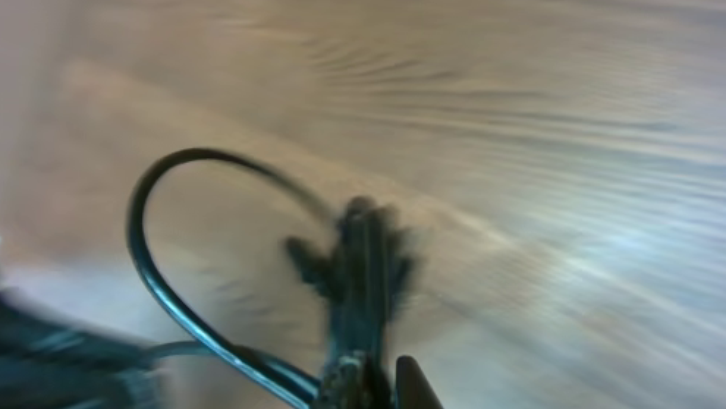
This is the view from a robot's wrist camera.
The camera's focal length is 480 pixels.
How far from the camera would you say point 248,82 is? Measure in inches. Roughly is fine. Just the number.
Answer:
22
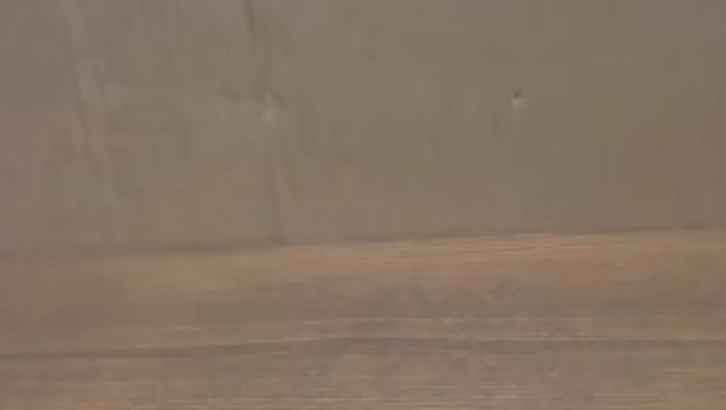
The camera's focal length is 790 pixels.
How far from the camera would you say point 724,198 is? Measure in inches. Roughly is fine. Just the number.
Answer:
23
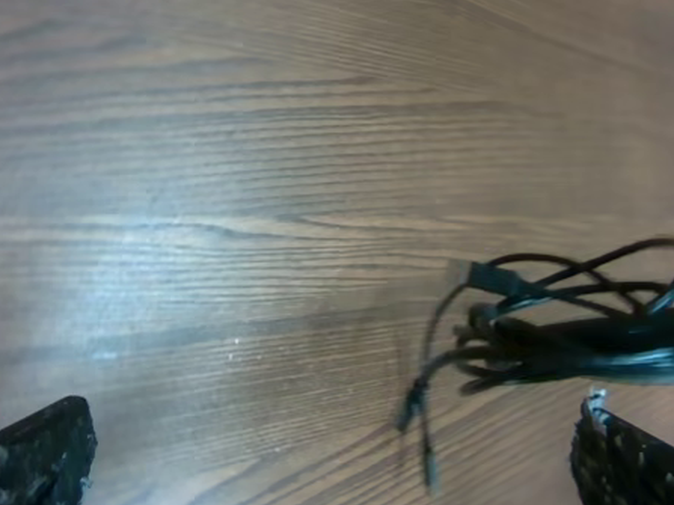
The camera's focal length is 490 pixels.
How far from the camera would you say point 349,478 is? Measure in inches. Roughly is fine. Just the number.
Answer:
14
